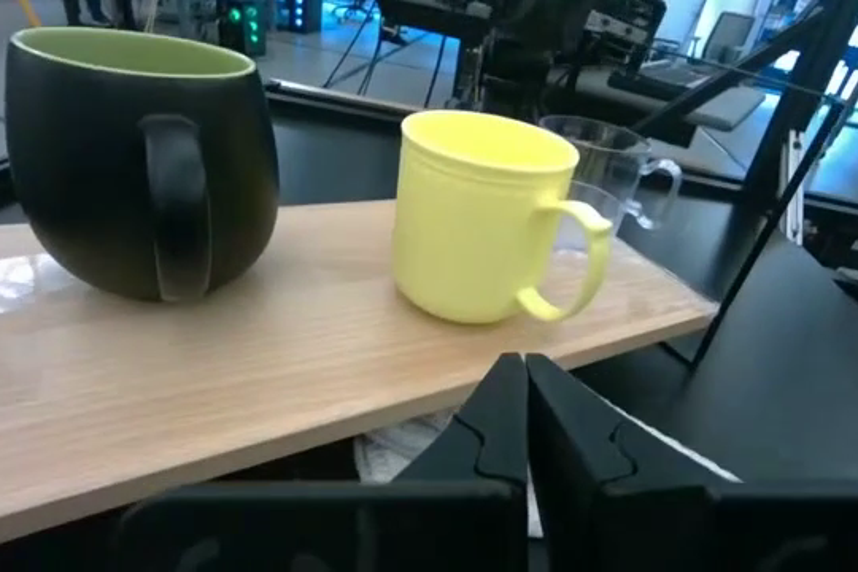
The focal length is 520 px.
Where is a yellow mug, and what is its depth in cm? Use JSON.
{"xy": [482, 215], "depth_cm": 23.9}
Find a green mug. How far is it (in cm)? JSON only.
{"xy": [140, 159], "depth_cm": 19.4}
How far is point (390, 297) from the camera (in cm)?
28.5
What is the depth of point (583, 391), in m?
0.085
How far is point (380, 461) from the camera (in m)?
0.230
